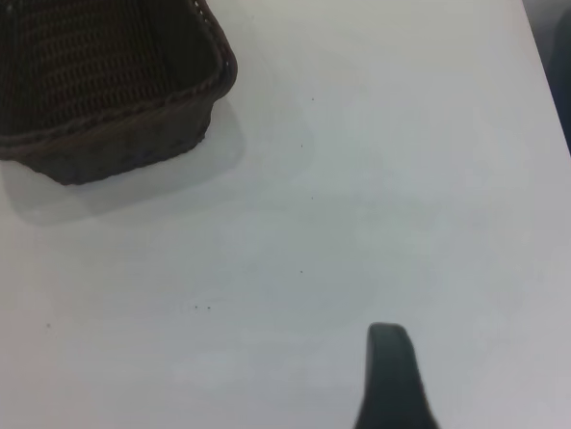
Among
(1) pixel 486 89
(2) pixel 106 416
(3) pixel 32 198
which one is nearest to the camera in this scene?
(2) pixel 106 416

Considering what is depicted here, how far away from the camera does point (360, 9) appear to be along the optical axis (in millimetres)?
639

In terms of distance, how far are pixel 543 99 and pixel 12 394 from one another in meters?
0.53

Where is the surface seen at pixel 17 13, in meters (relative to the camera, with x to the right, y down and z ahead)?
(-0.250, -0.188, 0.552)

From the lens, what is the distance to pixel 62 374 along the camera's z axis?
0.42 meters

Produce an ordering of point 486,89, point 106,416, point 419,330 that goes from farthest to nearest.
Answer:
1. point 486,89
2. point 419,330
3. point 106,416

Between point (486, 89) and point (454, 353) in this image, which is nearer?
point (454, 353)

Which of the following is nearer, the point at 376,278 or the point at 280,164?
the point at 376,278

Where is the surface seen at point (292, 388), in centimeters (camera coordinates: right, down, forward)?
(0.5, 12.5, 42.0)

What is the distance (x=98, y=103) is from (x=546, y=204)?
15.77 inches

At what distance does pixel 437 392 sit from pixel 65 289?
0.29 meters

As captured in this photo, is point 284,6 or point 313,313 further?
point 284,6

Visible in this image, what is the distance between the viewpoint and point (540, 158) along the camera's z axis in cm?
54.3

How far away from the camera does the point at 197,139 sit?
50.5 cm

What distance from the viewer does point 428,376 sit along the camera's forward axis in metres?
0.43

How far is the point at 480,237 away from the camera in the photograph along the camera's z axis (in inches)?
19.51

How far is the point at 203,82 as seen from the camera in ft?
1.36

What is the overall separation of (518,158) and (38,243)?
423mm

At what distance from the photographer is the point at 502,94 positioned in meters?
0.58

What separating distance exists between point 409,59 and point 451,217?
0.19 meters

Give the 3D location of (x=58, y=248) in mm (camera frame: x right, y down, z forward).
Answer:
(-181, 27, 469)

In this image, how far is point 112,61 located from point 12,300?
231 mm

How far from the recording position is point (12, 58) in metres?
0.52
